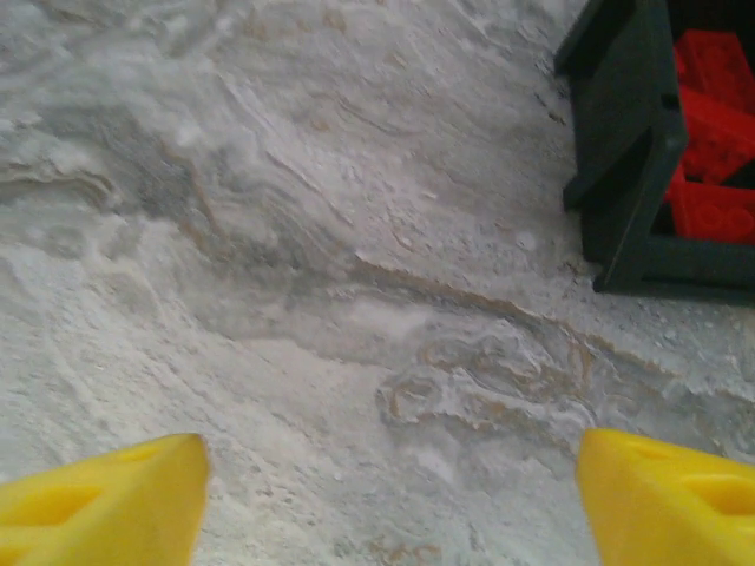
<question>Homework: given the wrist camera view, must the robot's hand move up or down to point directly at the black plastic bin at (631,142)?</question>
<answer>up</answer>
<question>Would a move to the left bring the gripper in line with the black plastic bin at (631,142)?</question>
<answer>No.</answer>
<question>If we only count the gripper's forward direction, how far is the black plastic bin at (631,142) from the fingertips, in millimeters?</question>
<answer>122</answer>
